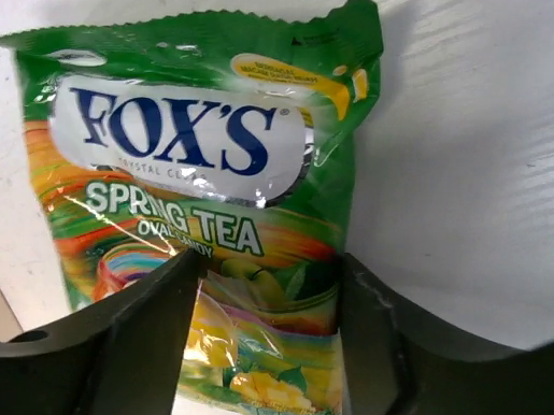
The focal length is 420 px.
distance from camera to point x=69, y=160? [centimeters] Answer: 13.8
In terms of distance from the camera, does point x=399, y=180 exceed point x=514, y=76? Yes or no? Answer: Yes
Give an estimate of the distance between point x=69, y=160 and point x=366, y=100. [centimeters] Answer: 9.6
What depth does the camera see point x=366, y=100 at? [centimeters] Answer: 10.9
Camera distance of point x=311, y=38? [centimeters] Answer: 10.8
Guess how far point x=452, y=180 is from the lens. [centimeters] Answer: 12.3
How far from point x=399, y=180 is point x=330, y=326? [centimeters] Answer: 5.1
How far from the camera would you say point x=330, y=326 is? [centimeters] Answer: 13.4
